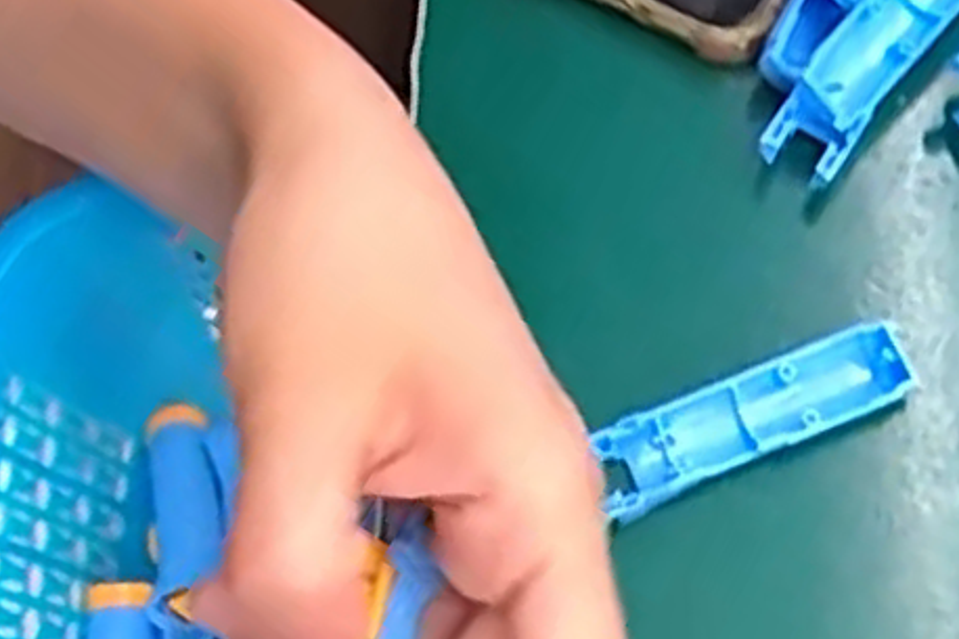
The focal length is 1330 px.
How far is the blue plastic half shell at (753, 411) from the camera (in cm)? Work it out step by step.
Endpoints: (605, 479), (901, 348)
True size ≈ 7.1 cm
Size in the image = sqrt((901 - 605)^2 + (479 - 348)^2) = 324 px
Distance = focal length * true size / size in the image = 1330 * 7.1 / 324 = 29.1 cm
